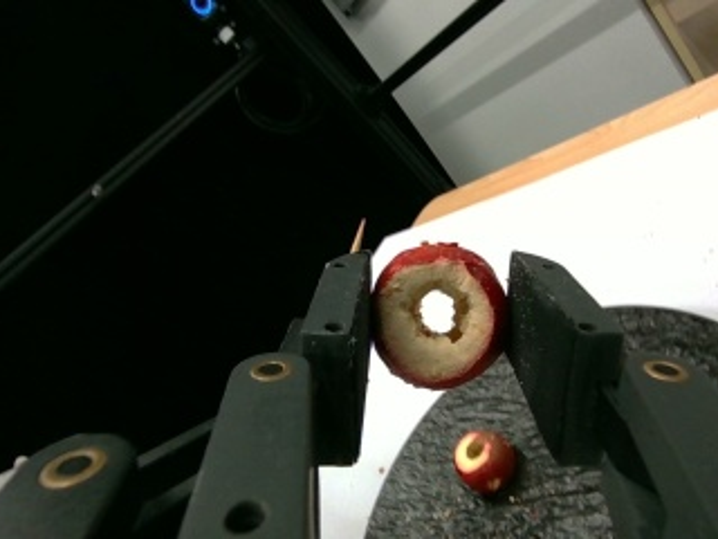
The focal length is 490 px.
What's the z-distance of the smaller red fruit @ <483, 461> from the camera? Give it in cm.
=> 22.4 cm.
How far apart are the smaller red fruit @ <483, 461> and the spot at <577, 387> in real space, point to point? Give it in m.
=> 0.170 m.
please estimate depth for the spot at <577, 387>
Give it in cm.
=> 7.2 cm.
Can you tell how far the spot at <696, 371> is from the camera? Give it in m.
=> 0.066 m.
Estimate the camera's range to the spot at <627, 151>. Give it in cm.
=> 37.1 cm.
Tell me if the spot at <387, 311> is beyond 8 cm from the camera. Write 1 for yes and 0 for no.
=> 1
